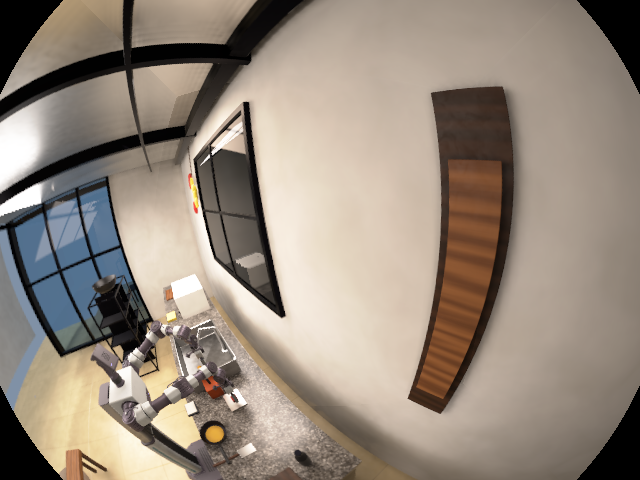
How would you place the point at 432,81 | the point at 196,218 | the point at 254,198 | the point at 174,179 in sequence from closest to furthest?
the point at 432,81
the point at 254,198
the point at 196,218
the point at 174,179

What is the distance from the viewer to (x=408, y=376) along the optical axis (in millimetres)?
626

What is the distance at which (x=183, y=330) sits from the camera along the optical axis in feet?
3.309

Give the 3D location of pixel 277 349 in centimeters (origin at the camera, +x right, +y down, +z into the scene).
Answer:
(-37.9, 97.8, 169.3)

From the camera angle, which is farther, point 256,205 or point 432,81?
point 256,205

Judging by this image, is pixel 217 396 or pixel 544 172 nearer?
pixel 544 172

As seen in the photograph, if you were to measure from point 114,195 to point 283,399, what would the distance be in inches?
161.95

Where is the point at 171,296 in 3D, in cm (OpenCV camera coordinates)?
(-208.5, 79.3, 239.4)

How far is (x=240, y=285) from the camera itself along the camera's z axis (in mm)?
1881

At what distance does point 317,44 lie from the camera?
0.485 meters

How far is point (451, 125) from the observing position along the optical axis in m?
0.324

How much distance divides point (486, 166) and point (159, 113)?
216.0 cm

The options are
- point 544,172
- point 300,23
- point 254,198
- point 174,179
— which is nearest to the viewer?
point 544,172

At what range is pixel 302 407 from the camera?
1.707m

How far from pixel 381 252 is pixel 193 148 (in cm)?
254.0

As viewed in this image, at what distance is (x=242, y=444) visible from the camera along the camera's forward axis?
28.81 inches

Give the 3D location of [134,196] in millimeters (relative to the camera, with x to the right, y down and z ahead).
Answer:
(-3350, -786, 2732)

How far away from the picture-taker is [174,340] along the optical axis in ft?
4.583

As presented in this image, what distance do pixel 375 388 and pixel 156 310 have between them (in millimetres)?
4380

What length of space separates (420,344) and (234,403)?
1215 millimetres

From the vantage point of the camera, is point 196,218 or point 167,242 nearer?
point 196,218

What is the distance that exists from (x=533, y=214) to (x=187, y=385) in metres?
1.408

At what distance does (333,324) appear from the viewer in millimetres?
884
